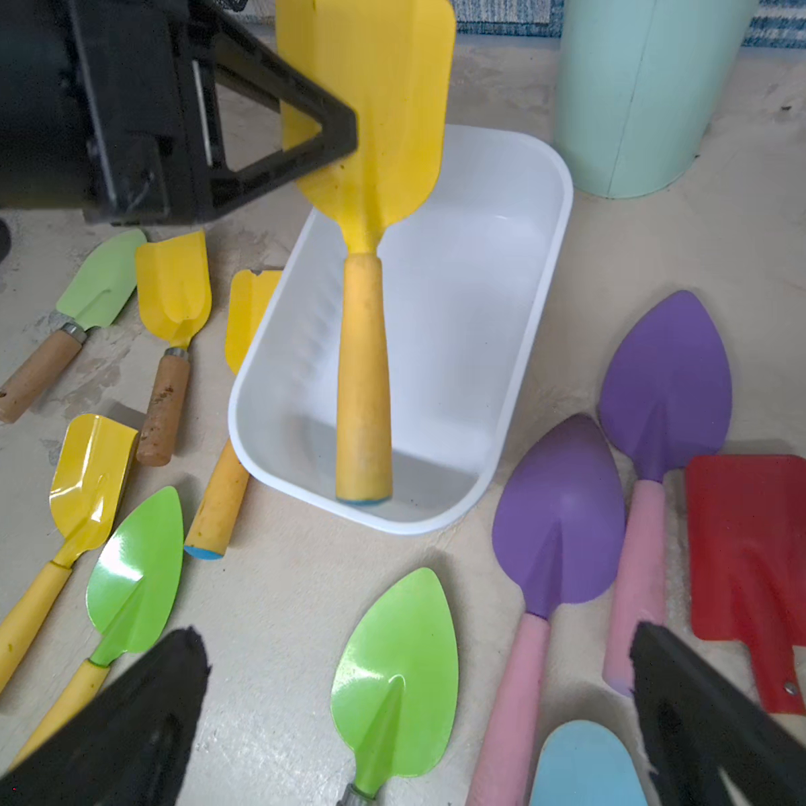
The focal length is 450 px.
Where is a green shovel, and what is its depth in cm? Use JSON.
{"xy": [396, 676], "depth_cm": 26.6}
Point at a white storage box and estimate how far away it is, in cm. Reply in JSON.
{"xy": [467, 314], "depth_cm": 34.0}
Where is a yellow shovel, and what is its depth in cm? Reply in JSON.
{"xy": [365, 377], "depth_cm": 19.6}
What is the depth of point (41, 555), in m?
0.347
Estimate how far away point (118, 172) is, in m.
0.136
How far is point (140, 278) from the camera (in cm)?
38.9
